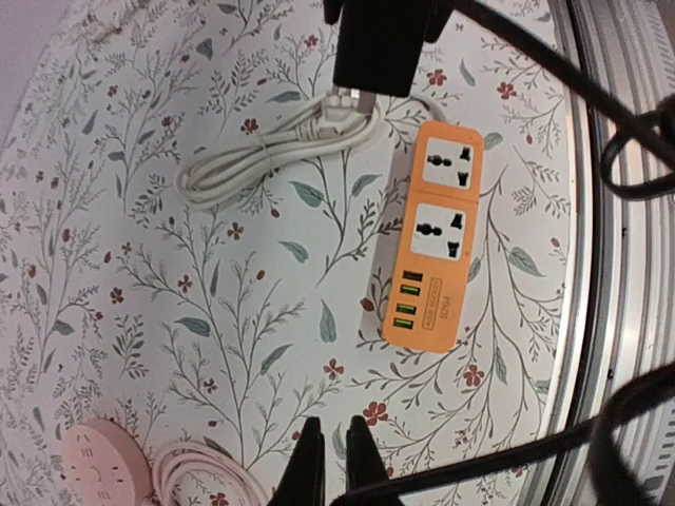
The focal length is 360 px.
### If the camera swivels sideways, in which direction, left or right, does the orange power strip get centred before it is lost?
Right.

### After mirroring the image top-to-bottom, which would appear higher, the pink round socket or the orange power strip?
The pink round socket.

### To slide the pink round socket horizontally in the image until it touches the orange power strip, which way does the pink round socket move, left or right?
Right.

